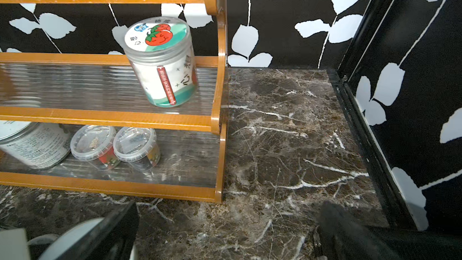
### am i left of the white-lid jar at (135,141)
No.

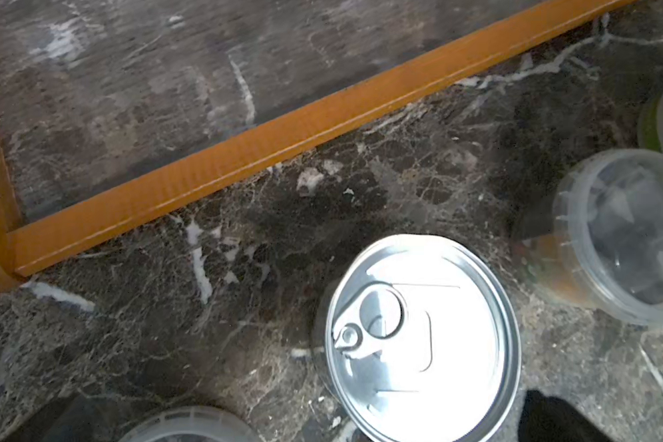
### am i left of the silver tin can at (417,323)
Yes.

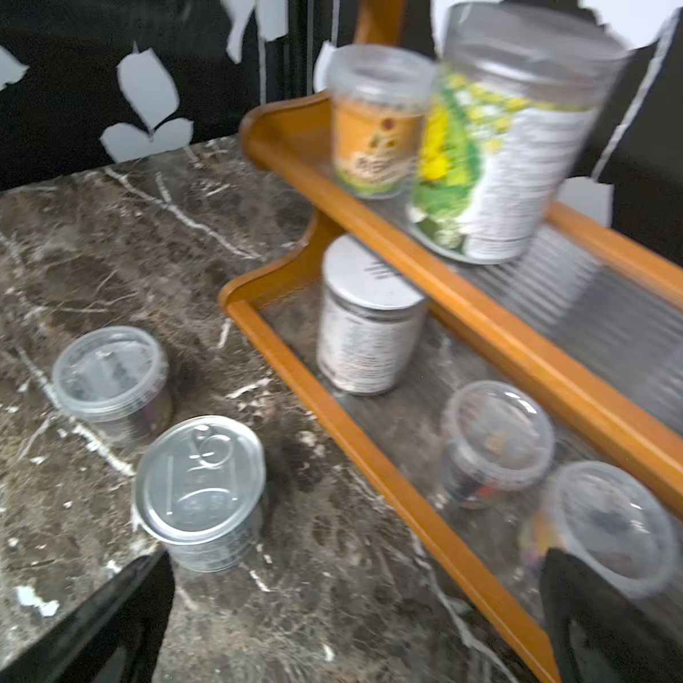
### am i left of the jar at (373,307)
Yes.

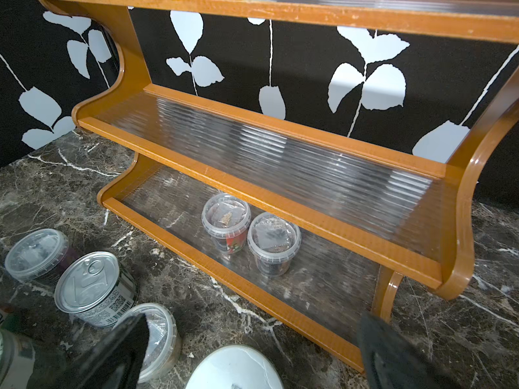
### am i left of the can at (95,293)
No.

